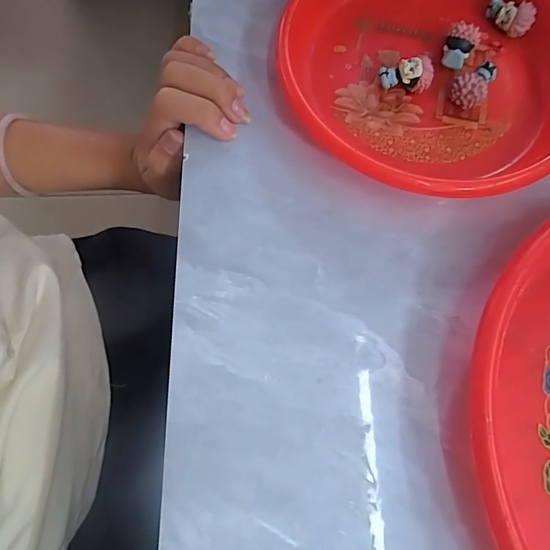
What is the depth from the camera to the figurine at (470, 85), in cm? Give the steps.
Edges: (449, 98), (495, 75)
Physical span parallel to the image plane ≈ 3.1 cm
Span in pixels = sqrt((495 - 449)^2 + (98 - 75)^2) = 51 px
Focal length ≈ 430 px
Distance from the camera = focal length * physical span / span in pixels = 430 * 3.1 / 51 = 26.1 cm
